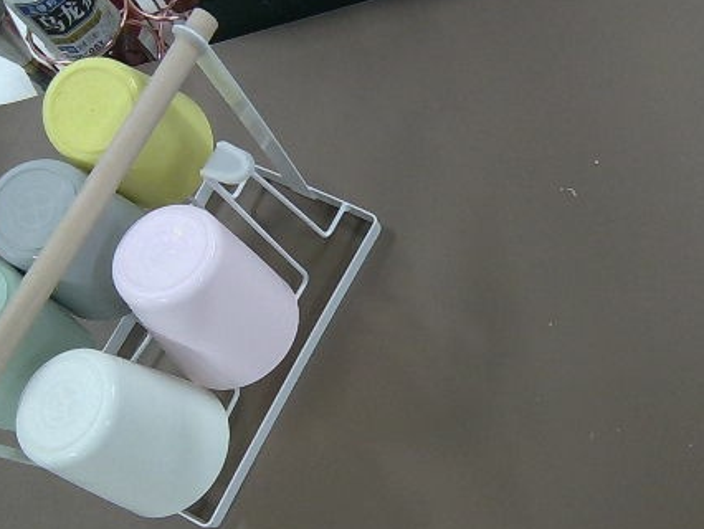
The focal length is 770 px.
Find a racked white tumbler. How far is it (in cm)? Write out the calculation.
Pixel: (222, 313)
Opposite edges: (133, 225), (273, 365)
Size in the image = sqrt((273 - 133)^2 + (365 - 225)^2) = 198 px
Physical size: about 10.0 cm
Distance = focal length * physical size / size in the image = 770 * 10.0 / 198 = 38.9 cm
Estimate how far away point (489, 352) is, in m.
0.482
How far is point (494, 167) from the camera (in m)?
0.517
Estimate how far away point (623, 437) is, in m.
0.453
